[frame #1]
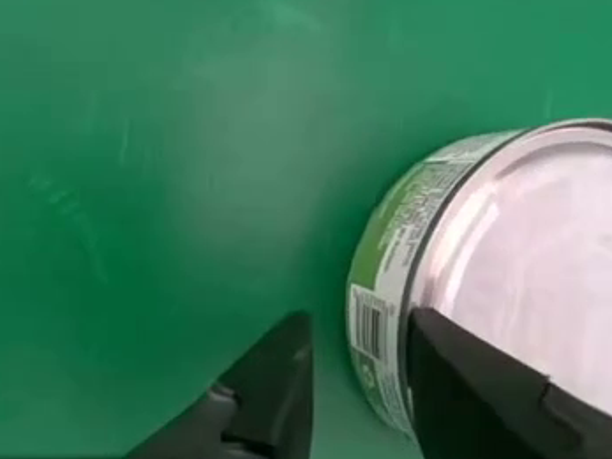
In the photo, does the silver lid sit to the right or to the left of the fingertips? Right
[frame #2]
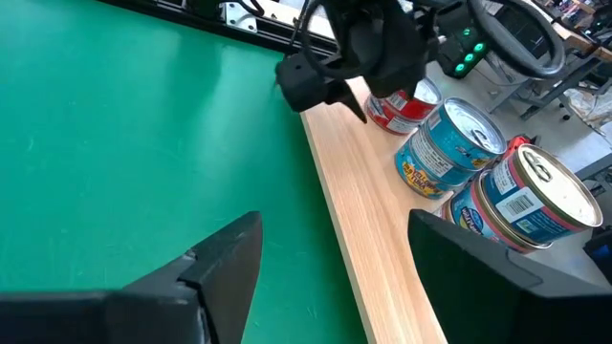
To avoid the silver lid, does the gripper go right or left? Left
